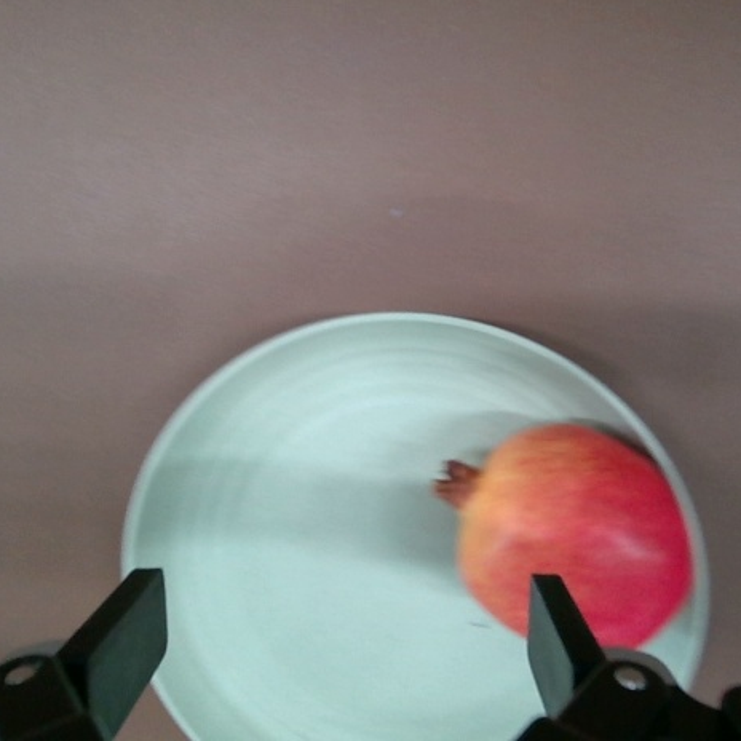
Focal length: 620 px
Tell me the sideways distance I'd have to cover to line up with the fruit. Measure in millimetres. 63 mm right
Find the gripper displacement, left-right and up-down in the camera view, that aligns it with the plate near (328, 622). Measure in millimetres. 16 mm left / 60 mm down
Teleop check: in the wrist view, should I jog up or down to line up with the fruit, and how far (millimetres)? 15 mm up
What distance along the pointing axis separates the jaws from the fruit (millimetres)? 22 mm
